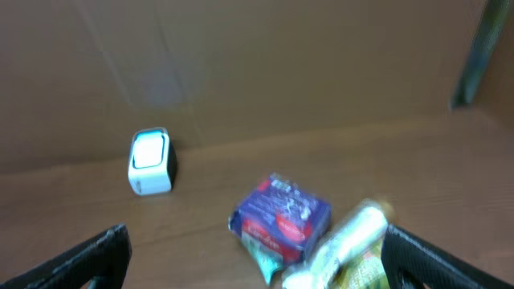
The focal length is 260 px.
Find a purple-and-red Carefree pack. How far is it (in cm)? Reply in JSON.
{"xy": [281, 216], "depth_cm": 39.8}
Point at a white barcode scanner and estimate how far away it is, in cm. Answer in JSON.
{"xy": [152, 161], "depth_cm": 58.3}
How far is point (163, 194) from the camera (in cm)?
59.1
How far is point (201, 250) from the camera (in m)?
0.465
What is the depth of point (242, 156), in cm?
65.6
